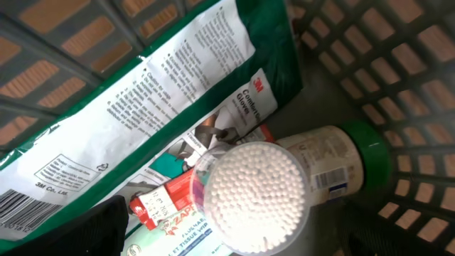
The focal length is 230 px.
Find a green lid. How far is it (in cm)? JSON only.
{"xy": [372, 148], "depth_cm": 19.7}
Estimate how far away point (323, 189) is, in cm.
19.1
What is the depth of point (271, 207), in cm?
16.0
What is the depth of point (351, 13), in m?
0.187
